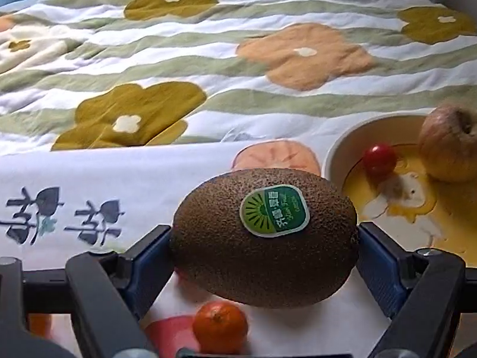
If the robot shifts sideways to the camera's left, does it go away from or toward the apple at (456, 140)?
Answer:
away from
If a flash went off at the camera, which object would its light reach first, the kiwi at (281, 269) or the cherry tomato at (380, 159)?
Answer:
the kiwi
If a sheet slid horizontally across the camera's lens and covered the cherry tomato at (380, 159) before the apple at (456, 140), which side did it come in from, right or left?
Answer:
left
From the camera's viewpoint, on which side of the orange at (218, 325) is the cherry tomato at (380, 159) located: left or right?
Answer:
right
